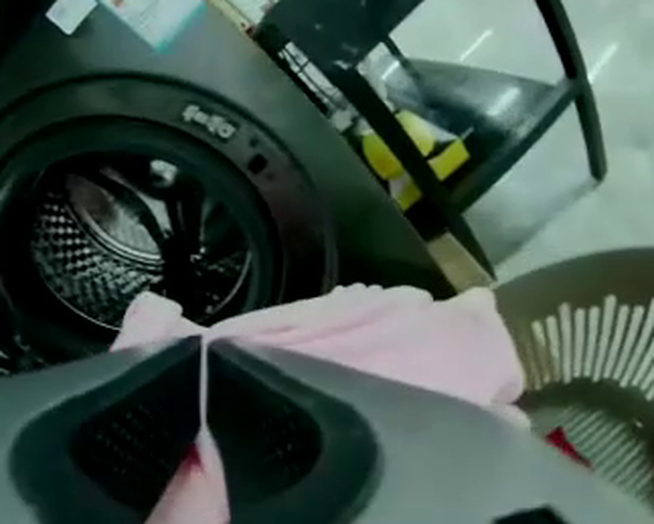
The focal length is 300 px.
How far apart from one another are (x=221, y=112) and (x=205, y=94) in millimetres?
24

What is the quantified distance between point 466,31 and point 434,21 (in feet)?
1.543

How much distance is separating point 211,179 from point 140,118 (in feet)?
0.308

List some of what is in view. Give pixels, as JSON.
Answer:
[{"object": "laundry basket", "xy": [652, 397]}, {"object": "pink garment", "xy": [410, 336]}]

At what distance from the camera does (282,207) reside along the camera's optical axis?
0.326m

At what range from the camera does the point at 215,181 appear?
0.932 ft

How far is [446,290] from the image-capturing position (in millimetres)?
526

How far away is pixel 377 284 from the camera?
435 millimetres

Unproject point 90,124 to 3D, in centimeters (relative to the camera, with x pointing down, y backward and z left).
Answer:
(-12.2, -20.1, 21.2)

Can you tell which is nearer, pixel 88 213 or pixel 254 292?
pixel 254 292

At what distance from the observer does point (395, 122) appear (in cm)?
50.1

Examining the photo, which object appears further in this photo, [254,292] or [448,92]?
[448,92]

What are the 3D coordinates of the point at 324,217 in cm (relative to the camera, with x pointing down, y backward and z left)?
(-4.9, -34.7, 0.1)

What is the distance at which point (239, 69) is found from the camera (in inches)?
9.03

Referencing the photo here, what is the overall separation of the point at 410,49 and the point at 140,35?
3631 millimetres

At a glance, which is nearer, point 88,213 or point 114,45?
point 114,45

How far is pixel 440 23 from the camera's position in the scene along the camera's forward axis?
9.491ft

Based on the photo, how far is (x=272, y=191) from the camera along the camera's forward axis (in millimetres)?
311
